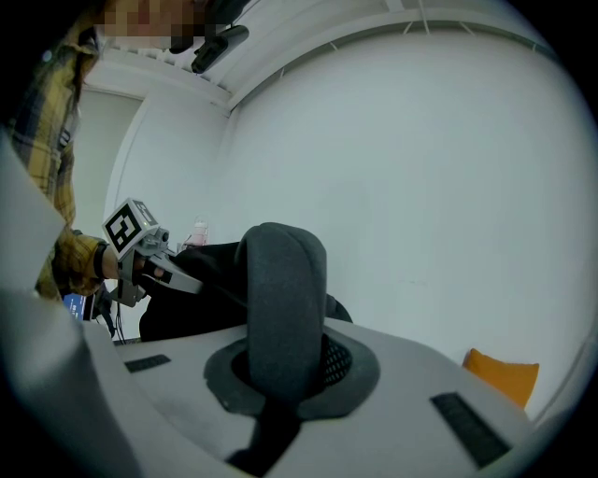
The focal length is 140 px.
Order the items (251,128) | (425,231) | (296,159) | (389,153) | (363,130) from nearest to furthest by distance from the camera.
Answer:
(425,231)
(389,153)
(363,130)
(296,159)
(251,128)

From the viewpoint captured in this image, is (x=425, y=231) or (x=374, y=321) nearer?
(x=425, y=231)

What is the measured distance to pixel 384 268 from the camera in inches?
18.13

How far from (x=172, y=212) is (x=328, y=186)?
1379 millimetres

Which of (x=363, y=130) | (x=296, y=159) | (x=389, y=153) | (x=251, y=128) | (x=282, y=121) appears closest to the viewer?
(x=389, y=153)

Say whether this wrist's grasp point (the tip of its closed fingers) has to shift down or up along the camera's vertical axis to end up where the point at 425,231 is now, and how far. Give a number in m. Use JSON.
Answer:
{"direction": "up", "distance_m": 0.087}

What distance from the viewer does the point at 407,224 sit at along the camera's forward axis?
1.377 feet

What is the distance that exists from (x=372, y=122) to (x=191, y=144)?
5.344 feet

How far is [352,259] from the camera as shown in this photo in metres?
0.535

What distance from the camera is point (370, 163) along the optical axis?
50.1 centimetres

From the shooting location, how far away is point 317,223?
63.8 cm

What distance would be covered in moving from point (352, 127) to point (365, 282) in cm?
70.4

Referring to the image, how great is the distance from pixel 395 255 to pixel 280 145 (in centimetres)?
91.0

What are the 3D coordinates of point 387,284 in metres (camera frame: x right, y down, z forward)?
(0.318, 0.153, 0.450)

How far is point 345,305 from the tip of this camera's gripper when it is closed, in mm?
516

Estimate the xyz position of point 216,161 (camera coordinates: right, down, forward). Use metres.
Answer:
(-0.927, -0.909, 1.322)

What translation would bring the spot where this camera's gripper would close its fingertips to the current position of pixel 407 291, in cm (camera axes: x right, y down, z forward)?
(38.4, 12.0, 29.7)

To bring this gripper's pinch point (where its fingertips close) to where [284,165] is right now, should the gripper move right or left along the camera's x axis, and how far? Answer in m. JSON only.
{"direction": "left", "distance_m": 0.081}

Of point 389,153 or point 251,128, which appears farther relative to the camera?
point 251,128

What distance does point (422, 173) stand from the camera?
1.257ft

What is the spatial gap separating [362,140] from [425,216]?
1.370ft

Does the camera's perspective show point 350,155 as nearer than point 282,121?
Yes

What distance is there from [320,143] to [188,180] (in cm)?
130.1

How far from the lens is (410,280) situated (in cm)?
40.3

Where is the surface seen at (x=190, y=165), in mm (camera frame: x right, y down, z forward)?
(-1095, -769, 1109)

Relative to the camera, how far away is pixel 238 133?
122.7 cm

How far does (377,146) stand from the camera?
479mm
